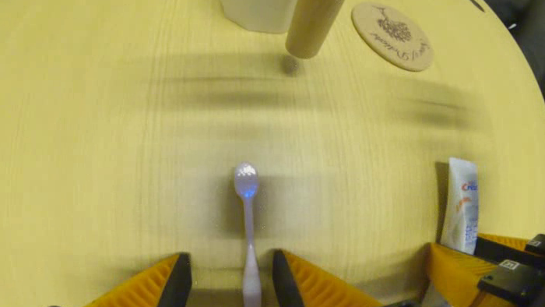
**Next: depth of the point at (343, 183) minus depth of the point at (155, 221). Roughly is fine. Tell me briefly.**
27 mm more distance.

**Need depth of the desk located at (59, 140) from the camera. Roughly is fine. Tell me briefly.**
Roughly 134 mm from the viewpoint.

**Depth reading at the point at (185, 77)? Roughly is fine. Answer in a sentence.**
It's 161 mm away.

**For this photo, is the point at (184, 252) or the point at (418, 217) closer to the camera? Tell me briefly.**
The point at (184, 252), it seems.

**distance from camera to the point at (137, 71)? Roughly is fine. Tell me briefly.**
Roughly 156 mm from the viewpoint.

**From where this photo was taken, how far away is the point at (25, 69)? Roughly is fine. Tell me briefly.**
138 mm, roughly.

